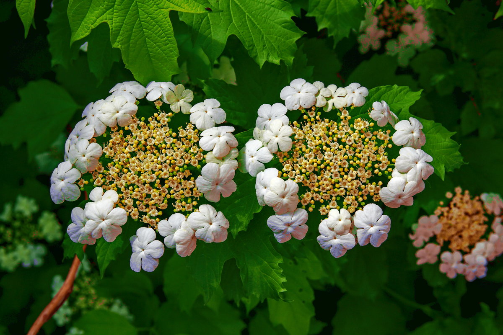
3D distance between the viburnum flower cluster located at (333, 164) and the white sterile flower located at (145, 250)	9.8 cm
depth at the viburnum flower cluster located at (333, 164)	26.2 cm
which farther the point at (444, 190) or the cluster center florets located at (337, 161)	The point at (444, 190)
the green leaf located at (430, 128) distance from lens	29.1 cm
